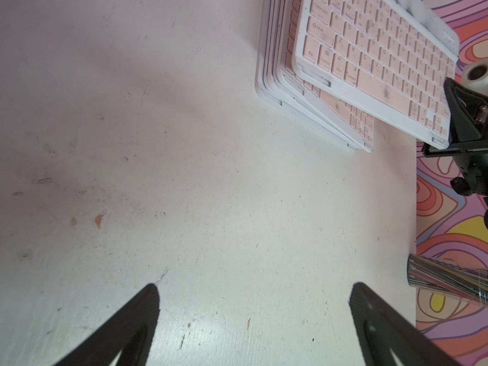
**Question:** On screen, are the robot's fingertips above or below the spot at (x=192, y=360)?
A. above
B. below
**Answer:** A. above

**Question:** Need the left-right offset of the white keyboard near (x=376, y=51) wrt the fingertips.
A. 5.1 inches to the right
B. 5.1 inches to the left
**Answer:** A. 5.1 inches to the right

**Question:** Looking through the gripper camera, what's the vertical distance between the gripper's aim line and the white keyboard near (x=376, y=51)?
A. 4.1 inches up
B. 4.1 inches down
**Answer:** A. 4.1 inches up

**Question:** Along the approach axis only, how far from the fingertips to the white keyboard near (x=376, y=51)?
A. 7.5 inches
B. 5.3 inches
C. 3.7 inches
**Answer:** A. 7.5 inches

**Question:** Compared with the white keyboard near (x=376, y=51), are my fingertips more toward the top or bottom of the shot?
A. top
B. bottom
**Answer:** B. bottom

